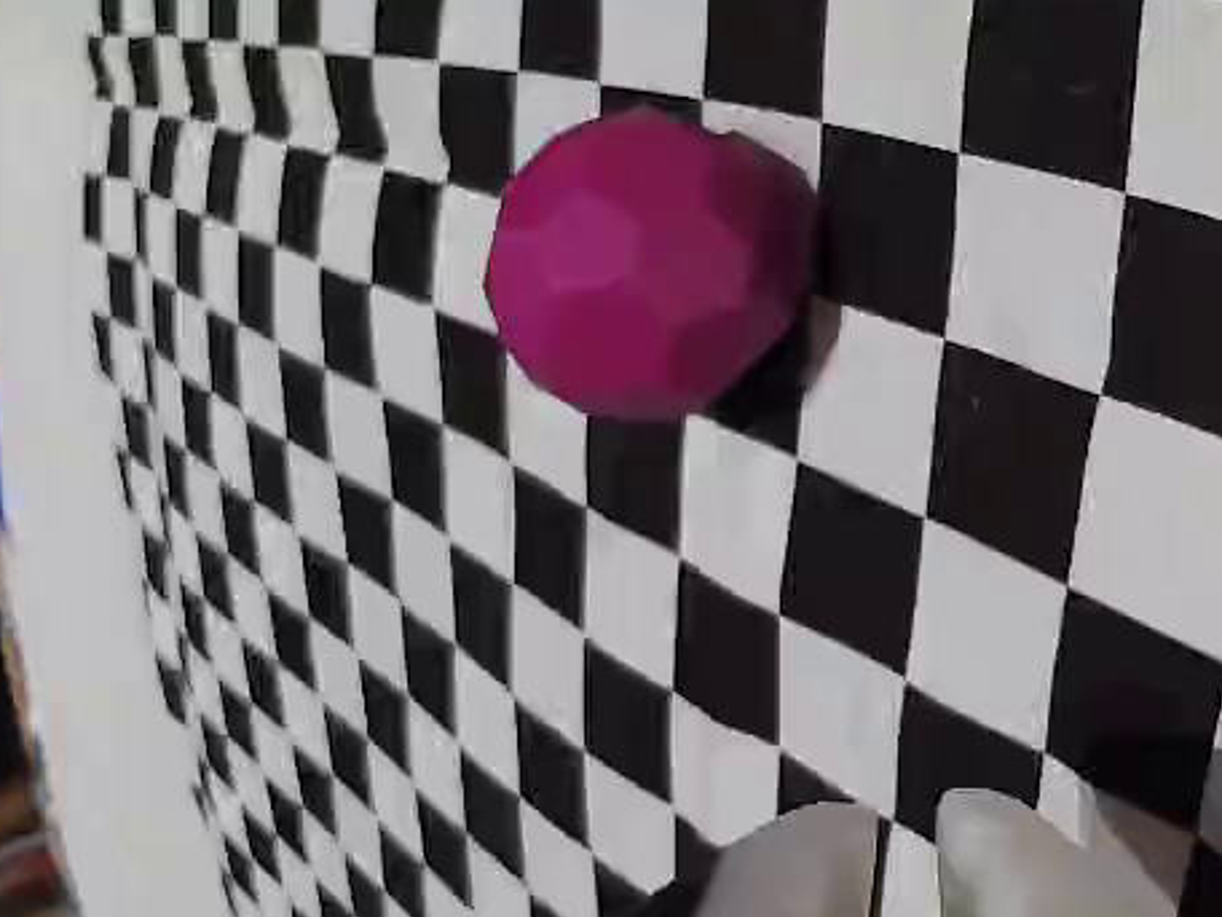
Can I get the width of the pink ball? [centimeters] Roughly is fine. Digits only.
3
How far apart are the checkered cloth seen at [1159, 494] and the pink ball seen at [647, 272] in real space, point to point? [centimeters] Roughly is fine. Digits only.
5
